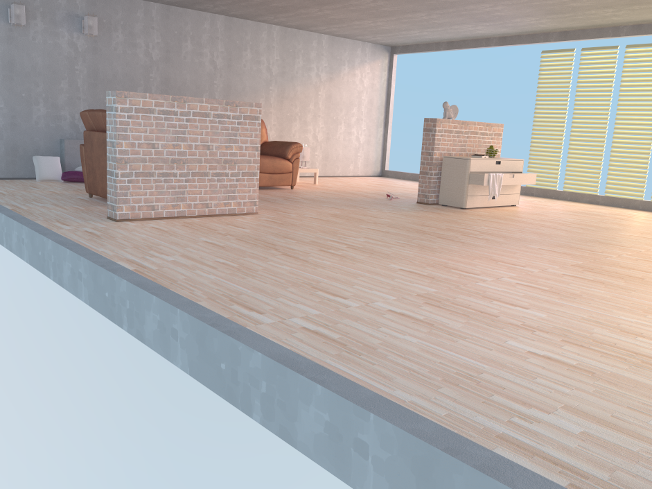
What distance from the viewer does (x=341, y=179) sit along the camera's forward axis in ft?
36.0

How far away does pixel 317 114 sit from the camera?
1090 cm

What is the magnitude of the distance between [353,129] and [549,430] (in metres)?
10.1

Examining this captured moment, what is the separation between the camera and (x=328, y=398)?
1.69 metres

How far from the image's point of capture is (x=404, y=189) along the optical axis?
973cm

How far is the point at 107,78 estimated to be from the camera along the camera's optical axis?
842cm

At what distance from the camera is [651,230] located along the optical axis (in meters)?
6.47

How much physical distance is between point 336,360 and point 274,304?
0.74m

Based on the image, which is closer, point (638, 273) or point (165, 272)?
point (165, 272)

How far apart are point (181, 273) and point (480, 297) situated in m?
1.66

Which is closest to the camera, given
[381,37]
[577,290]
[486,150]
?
[577,290]

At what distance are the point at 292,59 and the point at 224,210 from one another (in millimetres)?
5406

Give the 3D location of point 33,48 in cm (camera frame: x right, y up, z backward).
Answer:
(-370, 248, -775)

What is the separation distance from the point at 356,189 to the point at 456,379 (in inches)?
284

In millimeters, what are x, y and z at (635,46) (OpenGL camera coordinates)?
(4216, 2704, -8456)

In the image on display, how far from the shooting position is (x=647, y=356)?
8.32ft

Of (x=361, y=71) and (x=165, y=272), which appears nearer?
(x=165, y=272)

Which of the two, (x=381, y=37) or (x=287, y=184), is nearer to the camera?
(x=287, y=184)

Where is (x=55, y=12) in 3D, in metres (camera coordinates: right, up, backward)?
(-3.47, 2.96, -7.84)

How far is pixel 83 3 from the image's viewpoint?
8.04m

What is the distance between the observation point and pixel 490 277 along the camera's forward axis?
12.5 feet

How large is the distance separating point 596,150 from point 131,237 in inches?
280

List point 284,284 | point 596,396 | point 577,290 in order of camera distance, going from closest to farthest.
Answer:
point 596,396 < point 284,284 < point 577,290
